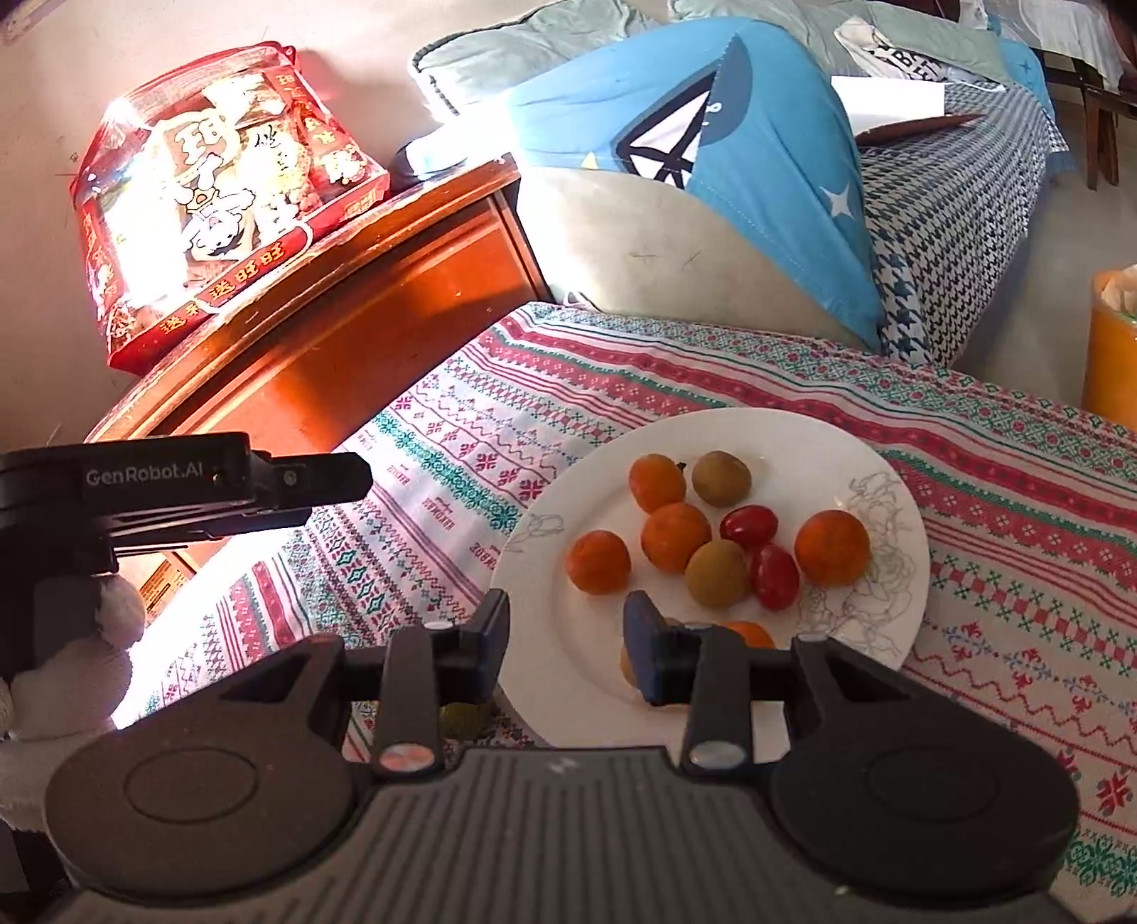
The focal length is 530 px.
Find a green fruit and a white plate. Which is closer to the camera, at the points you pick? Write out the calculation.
Green fruit: pixel (720, 479), depth ≈ 23.9 cm
White plate: pixel (566, 688), depth ≈ 20.5 cm
Comparison: 20.5 < 23.9
Answer: white plate
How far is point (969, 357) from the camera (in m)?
0.515
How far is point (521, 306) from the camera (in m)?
0.502
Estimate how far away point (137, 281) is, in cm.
41.5
